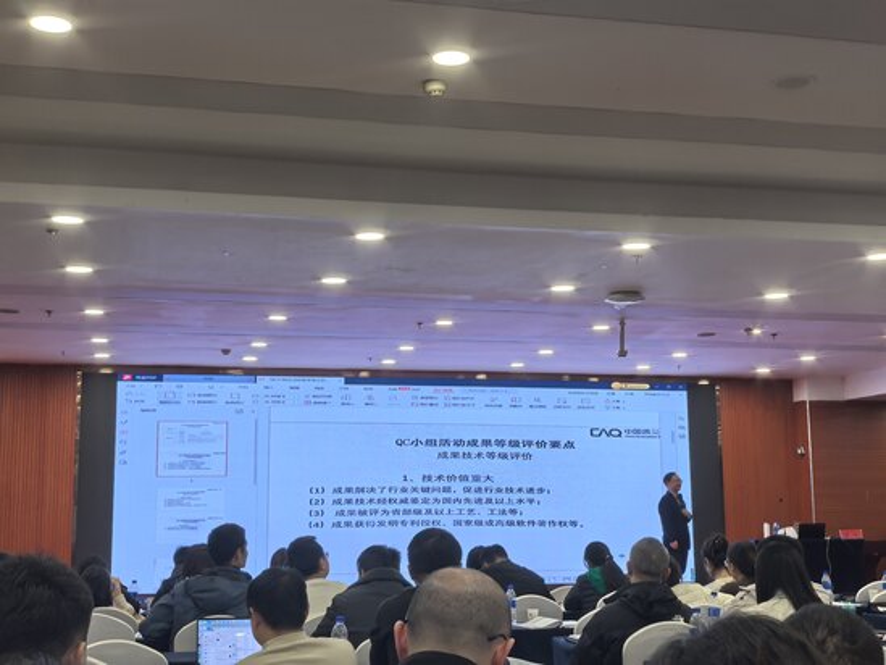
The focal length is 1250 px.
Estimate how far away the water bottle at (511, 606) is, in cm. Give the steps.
Edges: (509, 584), (516, 622)
True size: about 22.9 cm
Size in pixels = sqrt((516 - 509)^2 + (622 - 584)^2) = 39 px
Distance = focal length * true size / size in pixels = 1250 * 22.9 / 39 = 734.0 cm
